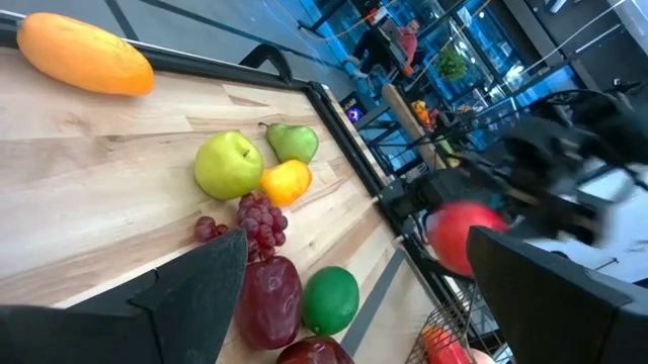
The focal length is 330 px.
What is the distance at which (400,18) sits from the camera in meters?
4.09

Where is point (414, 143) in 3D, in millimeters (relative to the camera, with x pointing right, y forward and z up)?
(523, 1960, 254)

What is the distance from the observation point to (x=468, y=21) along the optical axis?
395.2 centimetres

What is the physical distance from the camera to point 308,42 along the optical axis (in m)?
4.18

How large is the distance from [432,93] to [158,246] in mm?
4068

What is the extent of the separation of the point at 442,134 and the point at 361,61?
2.48 m

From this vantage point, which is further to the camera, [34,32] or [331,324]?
[331,324]

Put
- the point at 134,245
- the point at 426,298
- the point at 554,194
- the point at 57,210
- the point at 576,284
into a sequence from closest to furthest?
1. the point at 576,284
2. the point at 57,210
3. the point at 134,245
4. the point at 554,194
5. the point at 426,298

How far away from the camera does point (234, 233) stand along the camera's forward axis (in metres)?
0.10

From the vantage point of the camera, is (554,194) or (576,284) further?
(554,194)

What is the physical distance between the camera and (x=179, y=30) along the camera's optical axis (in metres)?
2.08

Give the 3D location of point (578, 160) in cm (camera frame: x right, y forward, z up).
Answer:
(28.7, 37.0, 2.9)

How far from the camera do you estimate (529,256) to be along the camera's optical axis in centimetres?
8.1

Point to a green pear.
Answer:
(294, 144)

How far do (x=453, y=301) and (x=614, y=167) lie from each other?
0.49 m

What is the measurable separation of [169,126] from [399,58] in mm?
3774

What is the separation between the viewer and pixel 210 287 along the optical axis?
80 mm

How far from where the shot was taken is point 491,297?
9.3 cm
